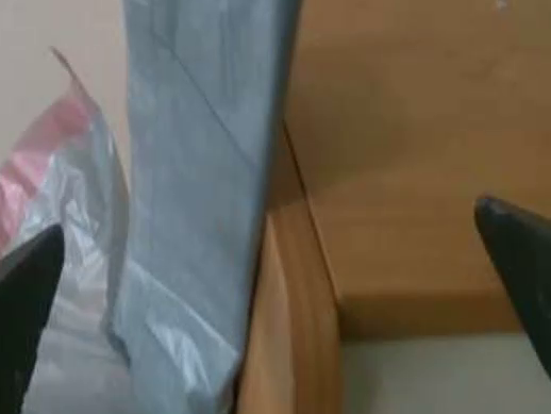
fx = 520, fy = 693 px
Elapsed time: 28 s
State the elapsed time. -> 28 s
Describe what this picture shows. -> A close-up view between two dark gripper fingers shows a crinkled silver and pink plastic item and a grey plastic-like strip beside a piece of brown wooden furniture.
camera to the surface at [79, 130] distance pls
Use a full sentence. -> The range from the camera to the surface at [79, 130] is 24.0 centimeters.
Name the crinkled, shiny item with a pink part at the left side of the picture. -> a plastic bag or wrapper
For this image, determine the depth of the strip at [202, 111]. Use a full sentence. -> The strip at [202, 111] sits 13.9 centimeters from the camera.
